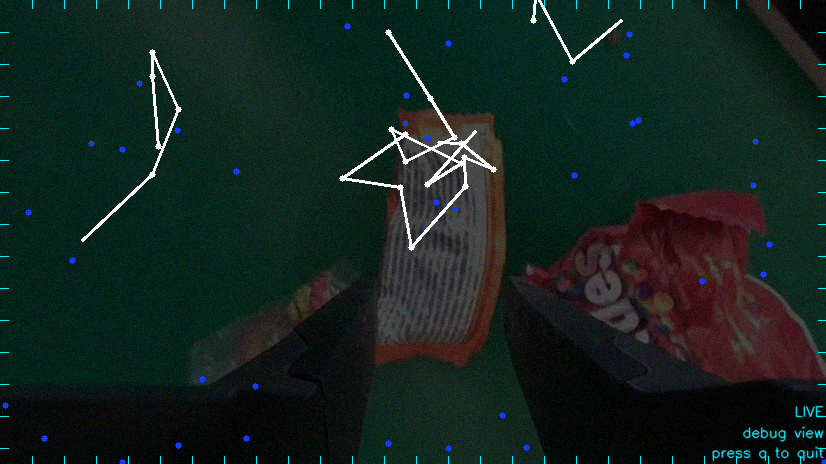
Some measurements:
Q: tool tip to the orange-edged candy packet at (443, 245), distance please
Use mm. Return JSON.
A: {"result_mm": 20}
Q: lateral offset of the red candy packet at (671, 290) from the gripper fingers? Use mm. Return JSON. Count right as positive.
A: {"right_mm": 65}
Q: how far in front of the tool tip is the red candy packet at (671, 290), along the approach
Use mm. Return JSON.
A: {"result_mm": 11}
